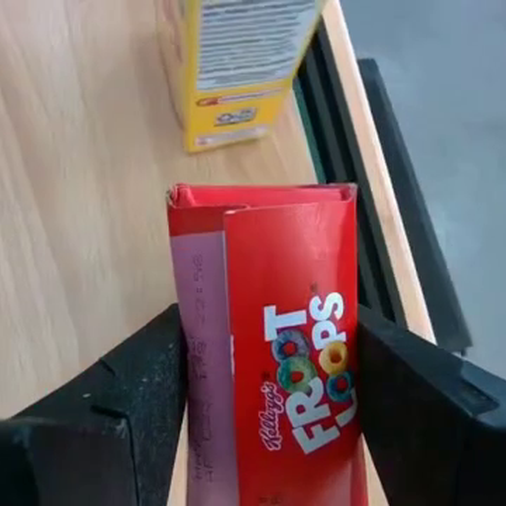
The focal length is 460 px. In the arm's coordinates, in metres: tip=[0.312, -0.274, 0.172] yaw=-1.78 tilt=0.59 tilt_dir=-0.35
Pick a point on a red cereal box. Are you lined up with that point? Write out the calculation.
Red cereal box: pixel (262, 238)
Going straight down, the gripper lands at: (277, 328)
Offset right in the image ≈ -0.007 m
Offset up in the image ≈ 0.016 m
Image right, in the arm's axes = (cos(yaw), sin(yaw)) = (cos(-1.78), sin(-1.78)) = (-0.208, -0.978)
Image up, in the arm's axes = (-sin(yaw), cos(yaw)) = (0.978, -0.208)
Move = offset right × image right + offset up × image up = -0.007 × (-0.208, -0.978) + 0.016 × (0.978, -0.208) = (0.017, 0.004) m
New position = tip + move = (0.312, -0.274) + (0.017, 0.004) = (0.329, -0.270) m
Length of the move = √(0.017² + 0.004²) = 0.017 m
Lined up (within 0.02 m)? 0.017 < 0.02, so yes
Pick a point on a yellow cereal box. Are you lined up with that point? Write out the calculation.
Yellow cereal box: pixel (234, 41)
Going straight down, the gripper lands at: (277, 328)
Offset right in the image ≈ -0.009 m
Offset up in the image ≈ 0.088 m
Image right, in the arm's axes = (cos(yaw), sin(yaw)) = (cos(-1.78), sin(-1.78)) = (-0.208, -0.978)
Image up, in the arm's axes = (-sin(yaw), cos(yaw)) = (0.978, -0.208)
Move = offset right × image right + offset up × image up = -0.009 × (-0.208, -0.978) + 0.088 × (0.978, -0.208) = (0.088, -0.010) m
New position = tip + move = (0.312, -0.274) + (0.088, -0.010) = (0.400, -0.284) m
Length of the move = √(0.088² + (-0.010)²) = 0.089 m
Lined up (within 0.02 m)? 0.089 ≥ 0.02, so no
